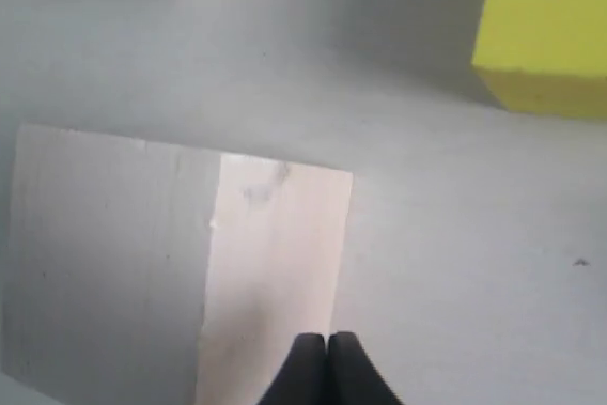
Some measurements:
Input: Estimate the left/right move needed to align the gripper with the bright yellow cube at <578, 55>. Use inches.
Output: 2 in to the right
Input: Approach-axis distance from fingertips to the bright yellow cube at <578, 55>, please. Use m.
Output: Approx. 0.01 m
